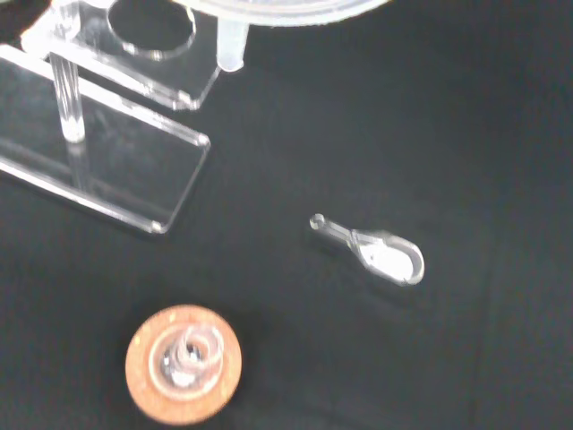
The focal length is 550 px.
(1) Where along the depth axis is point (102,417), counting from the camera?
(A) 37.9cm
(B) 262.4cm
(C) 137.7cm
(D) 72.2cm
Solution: (A)
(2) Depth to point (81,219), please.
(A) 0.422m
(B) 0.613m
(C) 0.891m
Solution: (A)
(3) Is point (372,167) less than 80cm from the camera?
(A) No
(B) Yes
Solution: (B)
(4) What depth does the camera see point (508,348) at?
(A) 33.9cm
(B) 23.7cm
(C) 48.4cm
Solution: (C)
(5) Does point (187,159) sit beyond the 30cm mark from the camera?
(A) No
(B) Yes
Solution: (B)
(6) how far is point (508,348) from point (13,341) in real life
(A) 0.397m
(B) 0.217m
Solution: (A)
